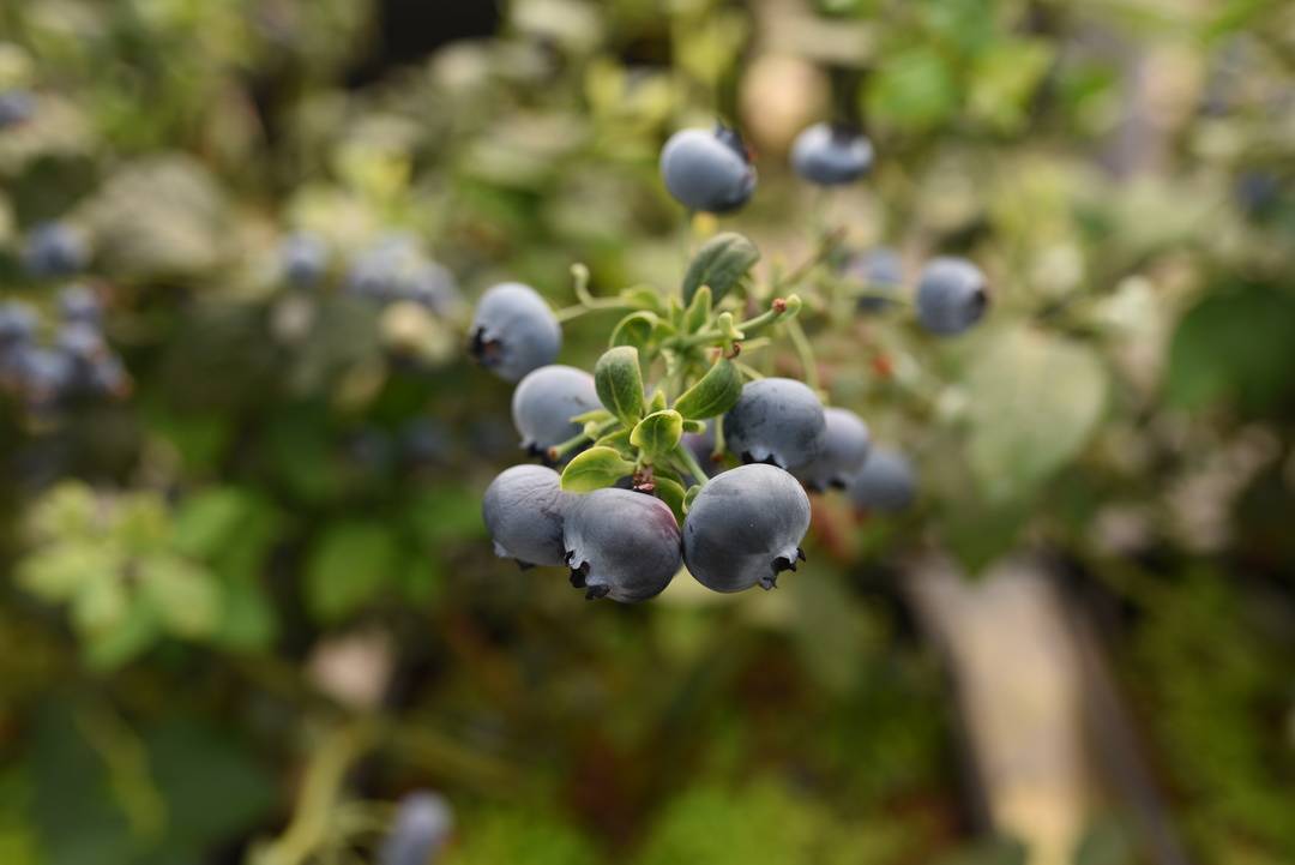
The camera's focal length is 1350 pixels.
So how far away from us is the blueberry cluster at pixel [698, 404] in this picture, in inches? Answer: 6.2 in.
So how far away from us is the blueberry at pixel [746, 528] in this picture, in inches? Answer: 5.9 in.
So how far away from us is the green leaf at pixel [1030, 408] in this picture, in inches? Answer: 10.6 in.
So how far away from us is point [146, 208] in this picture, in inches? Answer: 13.7 in.
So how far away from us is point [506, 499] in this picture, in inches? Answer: 6.3 in.
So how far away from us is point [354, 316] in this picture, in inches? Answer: 12.7 in.
